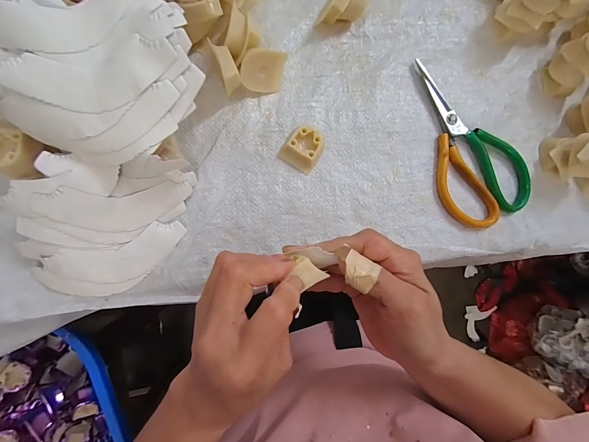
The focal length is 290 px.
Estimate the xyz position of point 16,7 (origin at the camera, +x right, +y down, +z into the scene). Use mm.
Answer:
(-184, -142, 193)

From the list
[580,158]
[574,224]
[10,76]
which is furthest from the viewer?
[574,224]

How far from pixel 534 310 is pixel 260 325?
4.047 feet

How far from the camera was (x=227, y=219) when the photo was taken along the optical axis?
28.7 cm

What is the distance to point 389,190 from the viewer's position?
1.030ft

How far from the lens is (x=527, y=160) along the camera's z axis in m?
0.34

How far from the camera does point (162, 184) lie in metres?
0.26

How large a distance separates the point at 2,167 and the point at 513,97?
20.11 inches

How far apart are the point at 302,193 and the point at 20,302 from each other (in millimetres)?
269

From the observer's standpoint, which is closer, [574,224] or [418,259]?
[418,259]

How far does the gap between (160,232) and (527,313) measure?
124.0cm

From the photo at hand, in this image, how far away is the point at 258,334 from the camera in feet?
0.51

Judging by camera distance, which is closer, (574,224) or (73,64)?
(73,64)

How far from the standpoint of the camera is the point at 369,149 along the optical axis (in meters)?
0.32

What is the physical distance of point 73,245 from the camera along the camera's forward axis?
0.803ft

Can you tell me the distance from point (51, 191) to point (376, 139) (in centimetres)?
29.8

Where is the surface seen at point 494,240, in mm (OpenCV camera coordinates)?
(223, 21, 325)

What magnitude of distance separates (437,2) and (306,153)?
0.24m

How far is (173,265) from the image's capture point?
27.4cm

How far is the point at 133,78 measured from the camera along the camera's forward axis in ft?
0.68

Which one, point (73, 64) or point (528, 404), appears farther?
point (528, 404)

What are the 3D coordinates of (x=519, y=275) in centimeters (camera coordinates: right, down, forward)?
(84.0, 20.4, 109.0)

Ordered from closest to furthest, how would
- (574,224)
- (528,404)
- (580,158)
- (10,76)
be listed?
1. (10,76)
2. (528,404)
3. (580,158)
4. (574,224)
